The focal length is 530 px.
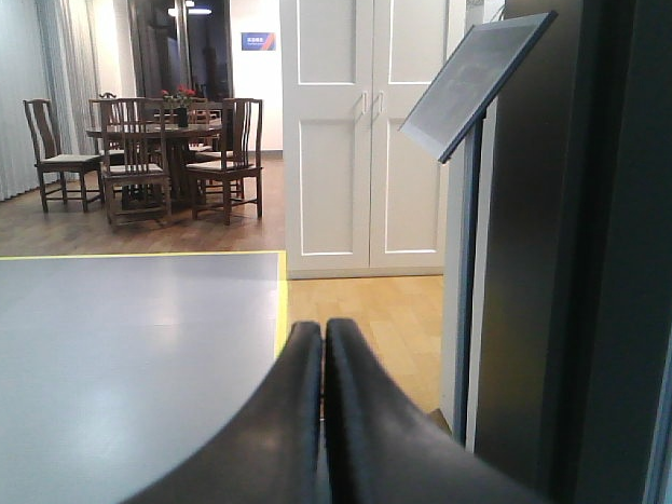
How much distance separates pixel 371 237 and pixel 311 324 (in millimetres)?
2791

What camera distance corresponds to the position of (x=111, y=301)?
2.688 meters

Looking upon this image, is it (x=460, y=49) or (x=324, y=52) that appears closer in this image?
(x=460, y=49)

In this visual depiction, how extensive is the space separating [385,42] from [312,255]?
1166 millimetres

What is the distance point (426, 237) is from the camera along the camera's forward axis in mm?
2921

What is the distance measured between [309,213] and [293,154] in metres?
0.325

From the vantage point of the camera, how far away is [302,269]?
9.617 feet

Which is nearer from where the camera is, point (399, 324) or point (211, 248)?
point (399, 324)

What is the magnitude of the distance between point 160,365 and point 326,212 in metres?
1.204

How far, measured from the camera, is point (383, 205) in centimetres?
285.0

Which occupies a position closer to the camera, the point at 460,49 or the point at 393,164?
the point at 460,49

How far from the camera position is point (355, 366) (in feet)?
0.314

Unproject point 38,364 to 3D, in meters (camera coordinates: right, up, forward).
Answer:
(-1.197, -0.450, 2.128)

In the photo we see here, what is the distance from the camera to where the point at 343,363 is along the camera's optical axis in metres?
0.097

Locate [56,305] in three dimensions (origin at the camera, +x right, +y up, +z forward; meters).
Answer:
(-1.402, -0.270, 2.646)

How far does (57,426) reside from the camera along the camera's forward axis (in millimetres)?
1714

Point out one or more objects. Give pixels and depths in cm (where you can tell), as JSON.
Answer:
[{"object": "slanted sign stand", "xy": [469, 87], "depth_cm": 70.6}, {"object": "grey floor", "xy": [109, 363], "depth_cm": 208.5}, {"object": "dining table", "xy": [152, 132]}]

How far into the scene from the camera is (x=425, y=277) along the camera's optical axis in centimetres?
290.1
